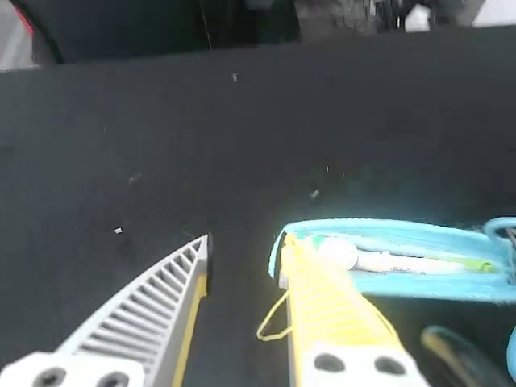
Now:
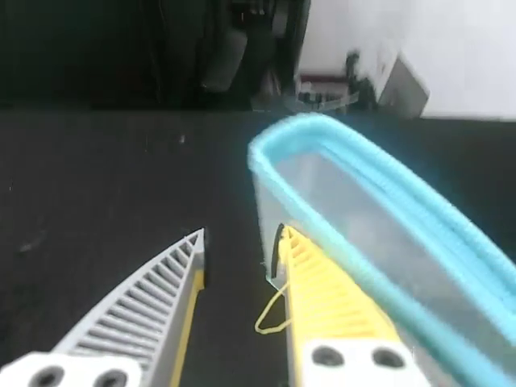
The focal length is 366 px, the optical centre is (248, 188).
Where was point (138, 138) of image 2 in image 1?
[197, 82]
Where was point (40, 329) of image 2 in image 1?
[158, 241]
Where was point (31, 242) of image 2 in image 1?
[136, 180]
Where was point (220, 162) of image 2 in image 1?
[270, 98]
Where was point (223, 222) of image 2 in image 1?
[277, 153]
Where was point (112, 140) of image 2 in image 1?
[176, 87]
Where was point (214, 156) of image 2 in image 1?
[264, 93]
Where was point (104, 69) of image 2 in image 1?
[155, 13]
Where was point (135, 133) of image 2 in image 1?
[193, 77]
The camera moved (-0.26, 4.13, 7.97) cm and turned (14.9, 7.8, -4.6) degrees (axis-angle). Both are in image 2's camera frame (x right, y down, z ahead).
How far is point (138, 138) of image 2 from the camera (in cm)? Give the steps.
Same point in image 1: (197, 82)
Lens distortion: small
With the camera's turn undone = (197, 82) rotated by (-14.9, -7.8, 4.6) degrees = (153, 173)
Parallax in y = 173 - 138 = 35 px
Pixels from centre = 173 - 188 = -15 px
Depth = (focal length * move down - pixels from centre * move ahead) / parallax = (366 * 4.13 - (-15) * 7.97) / 35 = (1511.58 - (-119.55)) / 35 = 1631.13 / 35 = 46.6 cm
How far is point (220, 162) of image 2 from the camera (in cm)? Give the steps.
Same point in image 1: (270, 98)
Lens distortion: small
With the camera's turn undone = (270, 98) rotated by (-14.9, -7.8, 4.6) degrees = (223, 195)
Parallax in y = 195 - 162 = 33 px
Pixels from centre = 195 - 188 = 7 px
Depth = (focal length * move down - pixels from centre * move ahead) / parallax = (366 * 4.13 - 7 * 7.97) / 33 = (1511.58 - 55.79) / 33 = 1455.79 / 33 = 44.1 cm
